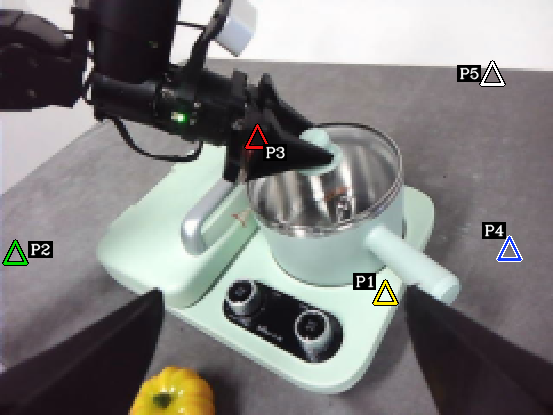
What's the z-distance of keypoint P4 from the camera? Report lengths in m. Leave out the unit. 0.437
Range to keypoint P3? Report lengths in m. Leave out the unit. 0.307
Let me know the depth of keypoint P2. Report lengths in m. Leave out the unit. 0.653
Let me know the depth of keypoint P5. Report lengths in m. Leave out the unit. 0.668
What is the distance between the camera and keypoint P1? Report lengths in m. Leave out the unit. 0.378
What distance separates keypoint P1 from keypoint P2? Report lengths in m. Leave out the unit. 0.613
